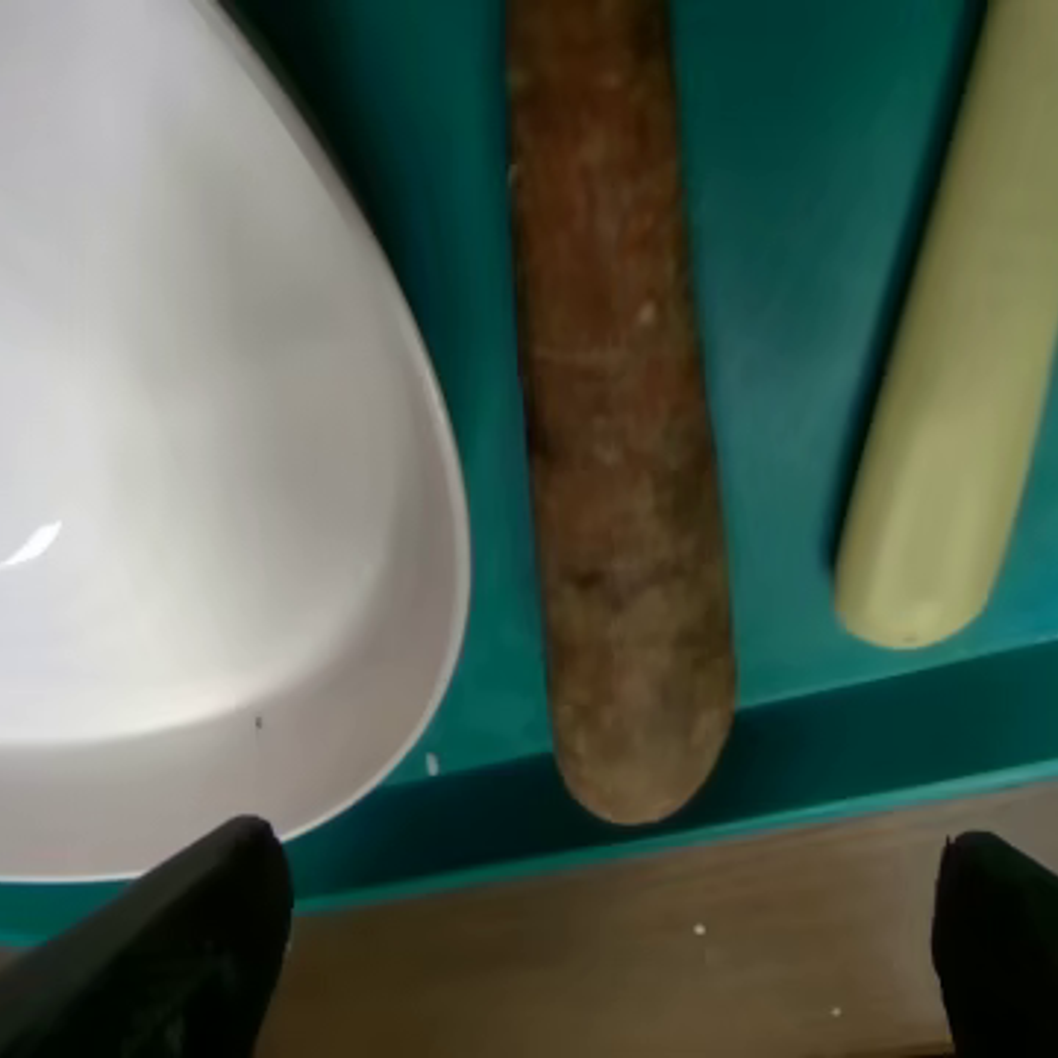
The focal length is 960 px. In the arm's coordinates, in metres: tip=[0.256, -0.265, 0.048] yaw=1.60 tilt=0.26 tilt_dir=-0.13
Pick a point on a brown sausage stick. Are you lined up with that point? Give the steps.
Brown sausage stick: at (627, 509)
Where the gripper would land: (615, 663)
Error right in the picture ≈ 0.001 m
Error up in the picture ≈ 0.022 m
Picture right, in the arm's axes = (cos(yaw), sin(yaw)) = (cos(1.60), sin(1.60)) = (-0.029, 1.000)
Picture up, in the arm's axes = (-sin(yaw), cos(yaw)) = (-1.000, -0.029)
Move = error right × picture right + error up × picture up = 0.001 × (-0.029, 1.000) + 0.022 × (-1.000, -0.029) = (-0.022, 0.000) m
Target = tip + move = (0.256, -0.265) + (-0.022, 0.000) = (0.234, -0.265) m
Length of the move = √((-0.022)² + 0.000²) = 0.022 m
Lined up (within 0.02 m)? 0.022 ≥ 0.02, so no
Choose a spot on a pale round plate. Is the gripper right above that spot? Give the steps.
Pale round plate: at (72, 515)
Where the gripper would land: (615, 663)
Error right in the picture ≈ -0.078 m
Error up in the picture ≈ 0.001 m
Picture right, in the arm's axes = (cos(yaw), sin(yaw)) = (cos(1.60), sin(1.60)) = (-0.029, 1.000)
Picture up, in the arm's axes = (-sin(yaw), cos(yaw)) = (-1.000, -0.029)
Move = error right × picture right + error up × picture up = -0.078 × (-0.029, 1.000) + 0.001 × (-1.000, -0.029) = (0.001, -0.078) m
Target = tip + move = (0.256, -0.265) + (0.001, -0.078) = (0.257, -0.343) m
Length of the move = √(0.001² + (-0.078)²) = 0.078 m
Lined up (within 0.02 m)? 0.078 ≥ 0.02, so no
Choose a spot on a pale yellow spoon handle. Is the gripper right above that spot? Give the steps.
Pale yellow spoon handle: at (980, 324)
Where the gripper would land: (615, 663)
Error right in the picture ≈ 0.039 m
Error up in the picture ≈ 0.037 m
Picture right, in the arm's axes = (cos(yaw), sin(yaw)) = (cos(1.60), sin(1.60)) = (-0.029, 1.000)
Picture up, in the arm's axes = (-sin(yaw), cos(yaw)) = (-1.000, -0.029)
Move = error right × picture right + error up × picture up = 0.039 × (-0.029, 1.000) + 0.037 × (-1.000, -0.029) = (-0.038, 0.038) m
Target = tip + move = (0.256, -0.265) + (-0.038, 0.038) = (0.218, -0.227) m
Length of the move = √((-0.038)² + 0.038²) = 0.054 m
Lined up (within 0.02 m)? 0.054 ≥ 0.02, so no
